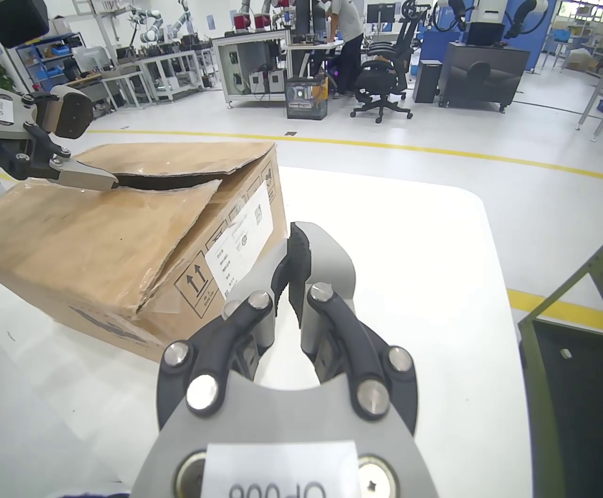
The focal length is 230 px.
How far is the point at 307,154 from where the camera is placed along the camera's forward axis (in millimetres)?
2063

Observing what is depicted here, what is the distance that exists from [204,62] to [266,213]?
587.7 cm

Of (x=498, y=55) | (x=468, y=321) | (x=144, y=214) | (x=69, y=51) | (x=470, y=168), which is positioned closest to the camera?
(x=144, y=214)

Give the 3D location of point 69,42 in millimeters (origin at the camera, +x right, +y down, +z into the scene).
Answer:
(-3972, -3592, 3570)

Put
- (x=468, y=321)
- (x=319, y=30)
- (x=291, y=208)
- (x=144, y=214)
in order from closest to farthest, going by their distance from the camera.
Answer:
(x=144, y=214) < (x=468, y=321) < (x=291, y=208) < (x=319, y=30)

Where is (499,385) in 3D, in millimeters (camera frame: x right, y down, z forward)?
(211, 146, 209)

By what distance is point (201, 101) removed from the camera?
4.000 metres

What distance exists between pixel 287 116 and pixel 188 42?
11.344 feet

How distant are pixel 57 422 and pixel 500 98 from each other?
391.5cm

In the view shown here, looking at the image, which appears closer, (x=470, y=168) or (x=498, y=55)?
(x=470, y=168)

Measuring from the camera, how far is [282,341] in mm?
273

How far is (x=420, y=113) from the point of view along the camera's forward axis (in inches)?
101.23

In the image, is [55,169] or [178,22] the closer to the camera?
[55,169]

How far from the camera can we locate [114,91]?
13.644 ft

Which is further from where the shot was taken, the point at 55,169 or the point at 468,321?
the point at 468,321

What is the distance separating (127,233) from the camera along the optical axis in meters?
0.175

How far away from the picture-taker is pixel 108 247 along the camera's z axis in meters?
0.167

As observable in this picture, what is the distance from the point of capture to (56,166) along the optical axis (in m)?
0.190

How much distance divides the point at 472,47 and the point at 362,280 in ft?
11.199

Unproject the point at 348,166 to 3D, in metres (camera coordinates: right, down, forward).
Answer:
(0.462, -0.613, 1.842)

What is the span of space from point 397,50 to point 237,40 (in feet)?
6.677

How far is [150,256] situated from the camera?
0.507 ft

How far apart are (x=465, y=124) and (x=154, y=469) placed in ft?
10.474
